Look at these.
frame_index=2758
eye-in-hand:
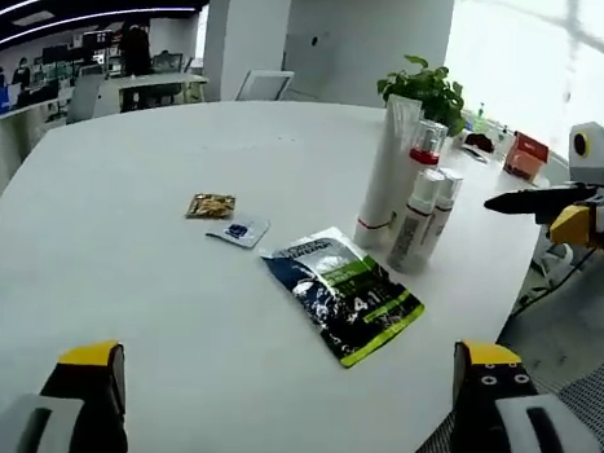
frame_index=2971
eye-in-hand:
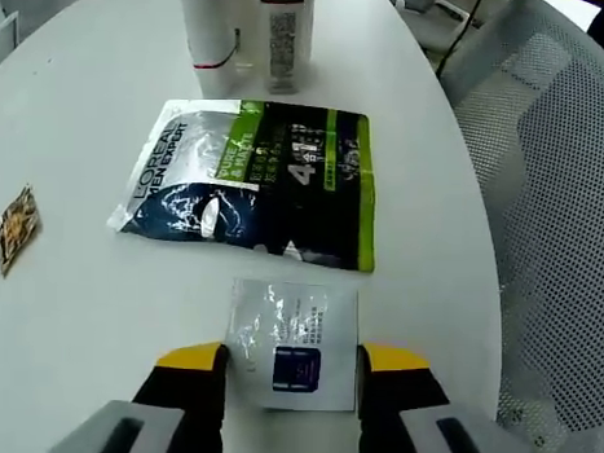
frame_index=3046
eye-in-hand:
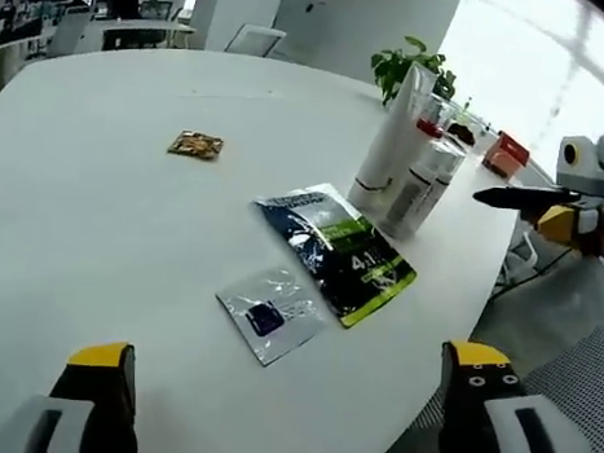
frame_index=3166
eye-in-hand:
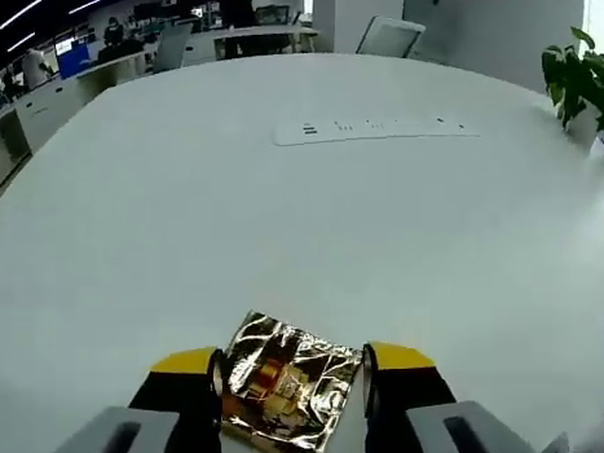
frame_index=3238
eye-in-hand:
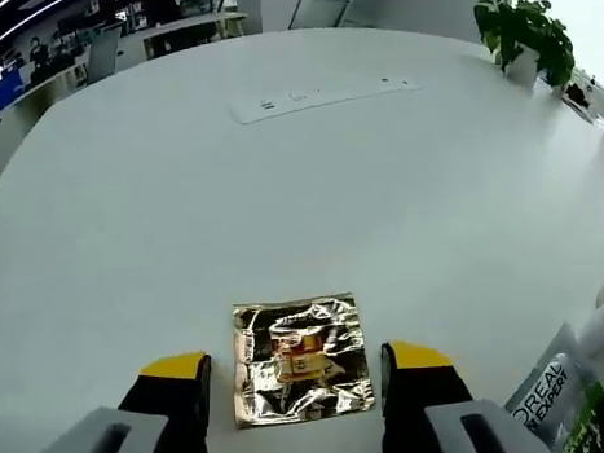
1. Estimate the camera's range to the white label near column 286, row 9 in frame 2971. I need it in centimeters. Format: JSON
{"result_cm": 13.3}
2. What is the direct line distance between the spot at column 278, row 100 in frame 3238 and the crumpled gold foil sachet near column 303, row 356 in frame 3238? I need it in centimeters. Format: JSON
{"result_cm": 28.9}
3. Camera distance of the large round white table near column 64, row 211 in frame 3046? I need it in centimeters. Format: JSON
{"result_cm": 17.9}
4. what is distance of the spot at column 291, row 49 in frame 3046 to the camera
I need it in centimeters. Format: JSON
{"result_cm": 300.3}
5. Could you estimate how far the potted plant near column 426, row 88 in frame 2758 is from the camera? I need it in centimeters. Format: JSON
{"result_cm": 85.2}
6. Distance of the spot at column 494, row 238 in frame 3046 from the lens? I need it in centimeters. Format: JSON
{"result_cm": 45.3}
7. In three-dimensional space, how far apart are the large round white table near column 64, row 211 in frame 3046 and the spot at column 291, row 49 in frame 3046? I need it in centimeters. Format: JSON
{"result_cm": 361.9}
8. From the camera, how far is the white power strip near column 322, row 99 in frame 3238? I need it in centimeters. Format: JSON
{"result_cm": 31.1}
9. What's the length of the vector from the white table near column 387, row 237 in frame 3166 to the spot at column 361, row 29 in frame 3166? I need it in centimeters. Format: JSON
{"result_cm": 268.8}
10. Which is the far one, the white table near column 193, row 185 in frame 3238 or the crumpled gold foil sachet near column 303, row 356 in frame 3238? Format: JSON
{"result": "white table"}
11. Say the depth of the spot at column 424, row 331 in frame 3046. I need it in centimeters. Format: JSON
{"result_cm": 22.6}
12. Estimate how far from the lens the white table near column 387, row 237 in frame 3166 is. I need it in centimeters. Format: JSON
{"result_cm": 17.7}
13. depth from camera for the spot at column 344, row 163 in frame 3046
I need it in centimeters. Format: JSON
{"result_cm": 42.9}
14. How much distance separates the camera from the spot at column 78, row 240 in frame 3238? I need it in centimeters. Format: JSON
{"result_cm": 16.8}
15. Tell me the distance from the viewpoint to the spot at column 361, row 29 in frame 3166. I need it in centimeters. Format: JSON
{"result_cm": 204.7}
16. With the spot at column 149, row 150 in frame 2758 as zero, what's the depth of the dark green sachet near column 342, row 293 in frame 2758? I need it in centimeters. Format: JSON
{"result_cm": -25.3}
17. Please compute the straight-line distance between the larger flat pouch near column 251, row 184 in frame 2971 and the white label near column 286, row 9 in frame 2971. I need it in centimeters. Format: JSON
{"result_cm": 11.7}
